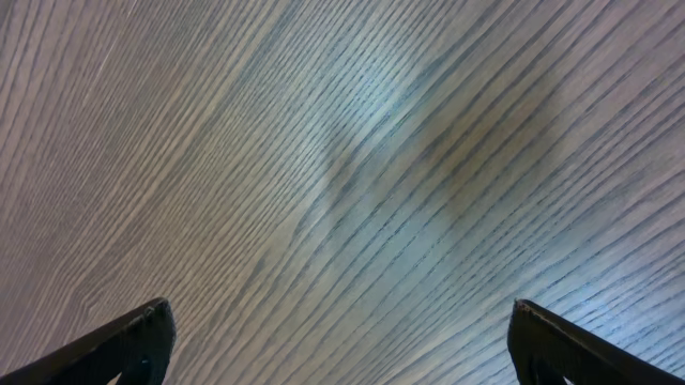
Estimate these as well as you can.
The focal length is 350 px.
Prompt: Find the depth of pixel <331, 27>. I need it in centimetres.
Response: The depth is 19.8 centimetres.

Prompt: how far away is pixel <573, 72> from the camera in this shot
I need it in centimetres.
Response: 17.6 centimetres, roughly.

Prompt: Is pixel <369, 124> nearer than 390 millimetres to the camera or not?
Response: Yes

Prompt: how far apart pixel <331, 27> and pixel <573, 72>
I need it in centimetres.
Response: Close to 13.0 centimetres.

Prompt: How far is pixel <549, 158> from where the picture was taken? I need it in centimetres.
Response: Close to 18.7 centimetres.

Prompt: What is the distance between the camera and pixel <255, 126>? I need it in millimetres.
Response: Maybe 222 millimetres.

